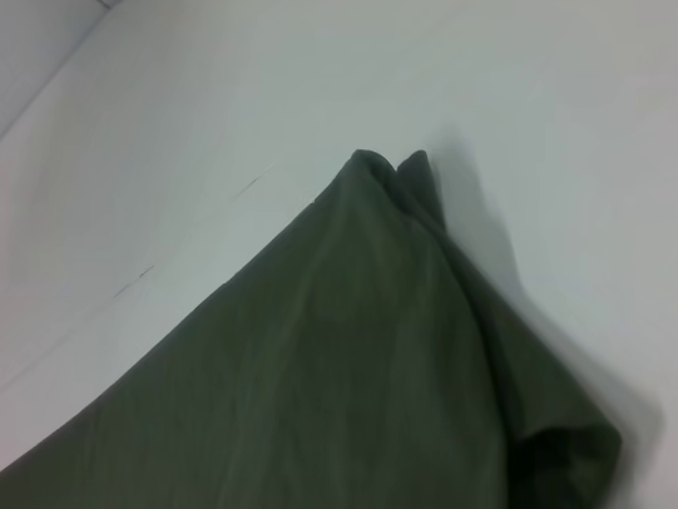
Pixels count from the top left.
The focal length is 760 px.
the point at (118, 218) camera range: 0.631 m
camera-to-point at (134, 16) distance: 0.930 m
more distant of the point at (548, 450) / the point at (520, 202): the point at (520, 202)
